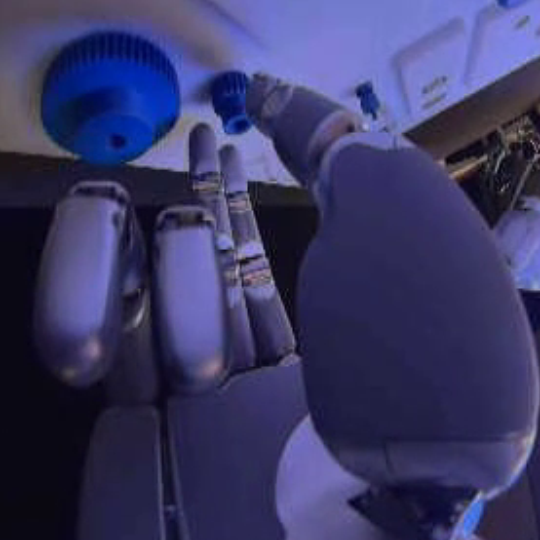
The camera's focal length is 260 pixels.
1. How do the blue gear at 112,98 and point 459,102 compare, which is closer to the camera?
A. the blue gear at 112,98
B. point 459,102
A
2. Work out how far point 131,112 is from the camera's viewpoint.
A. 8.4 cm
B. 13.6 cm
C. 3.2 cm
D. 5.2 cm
A
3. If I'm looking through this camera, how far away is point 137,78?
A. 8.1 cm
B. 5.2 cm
A
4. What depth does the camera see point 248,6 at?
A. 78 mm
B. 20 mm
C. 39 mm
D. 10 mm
A
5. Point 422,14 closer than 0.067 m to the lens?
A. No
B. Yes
A
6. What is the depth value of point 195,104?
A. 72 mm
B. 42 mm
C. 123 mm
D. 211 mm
C
